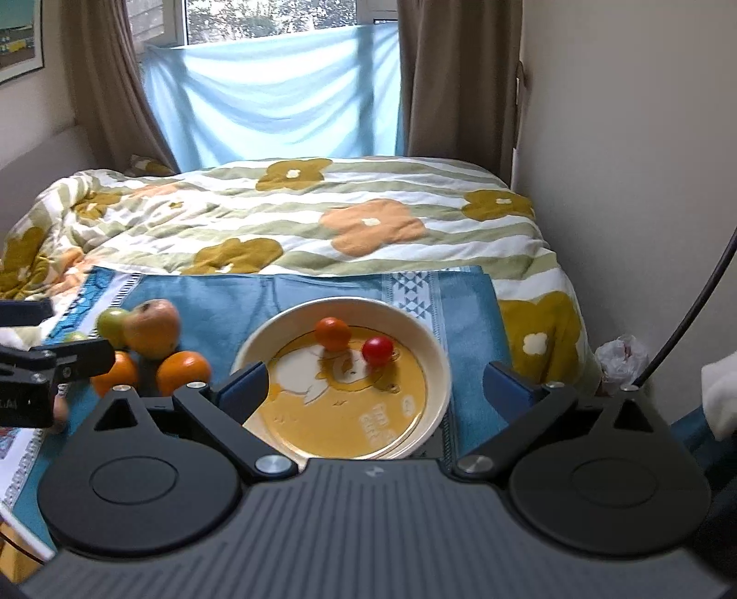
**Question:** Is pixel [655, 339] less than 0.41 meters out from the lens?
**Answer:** no

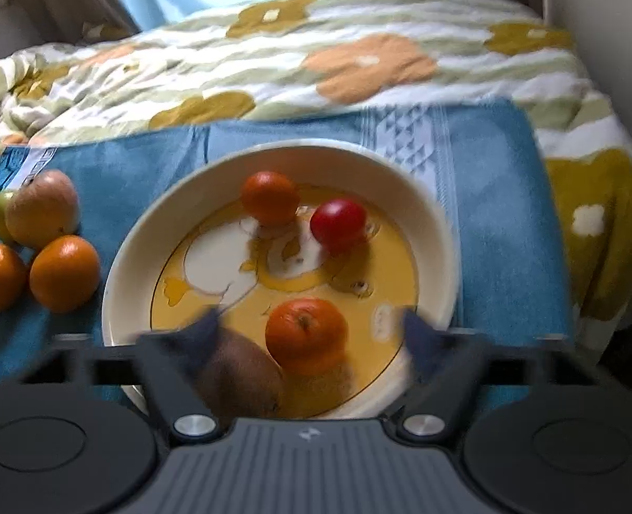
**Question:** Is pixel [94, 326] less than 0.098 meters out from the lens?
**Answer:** no

